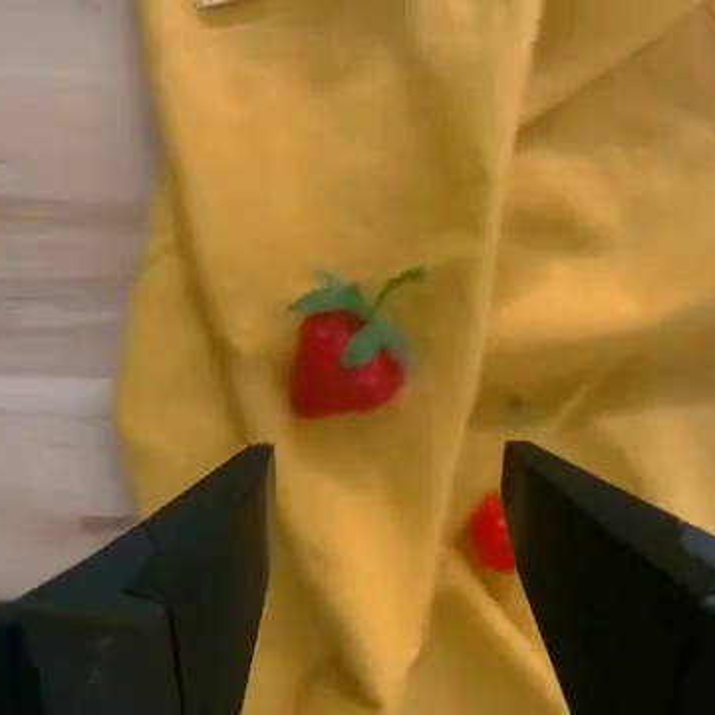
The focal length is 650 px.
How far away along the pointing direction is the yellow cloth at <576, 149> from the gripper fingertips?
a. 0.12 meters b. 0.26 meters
a
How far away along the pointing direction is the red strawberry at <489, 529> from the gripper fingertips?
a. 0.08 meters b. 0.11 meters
a
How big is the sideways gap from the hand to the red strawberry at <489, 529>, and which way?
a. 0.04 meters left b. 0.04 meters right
b
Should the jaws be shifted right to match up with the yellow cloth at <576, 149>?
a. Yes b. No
a
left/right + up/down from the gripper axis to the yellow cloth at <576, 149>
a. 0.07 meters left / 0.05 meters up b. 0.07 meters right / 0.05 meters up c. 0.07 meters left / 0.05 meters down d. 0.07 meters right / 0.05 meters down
b
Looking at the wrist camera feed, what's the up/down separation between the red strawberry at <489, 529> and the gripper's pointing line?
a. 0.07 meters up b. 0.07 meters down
b
